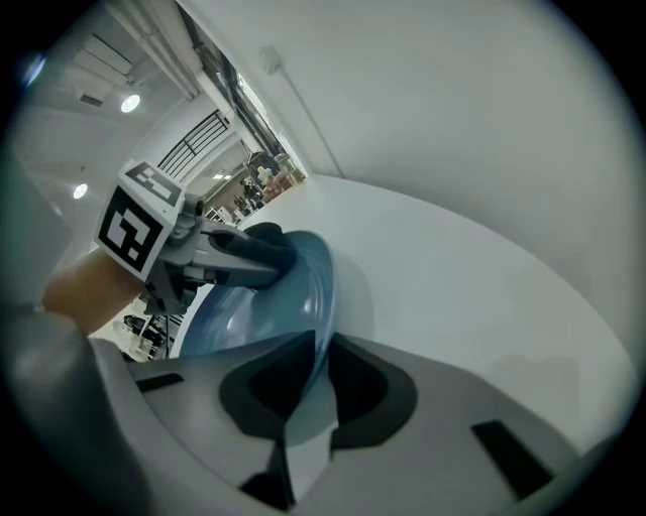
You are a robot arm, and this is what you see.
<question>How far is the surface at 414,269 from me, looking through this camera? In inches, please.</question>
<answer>5.2</answer>
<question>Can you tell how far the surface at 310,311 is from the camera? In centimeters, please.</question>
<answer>14.6</answer>
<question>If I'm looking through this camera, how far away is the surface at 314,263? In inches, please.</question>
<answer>6.5</answer>
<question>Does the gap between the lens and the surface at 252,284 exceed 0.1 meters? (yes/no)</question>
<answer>Yes.</answer>
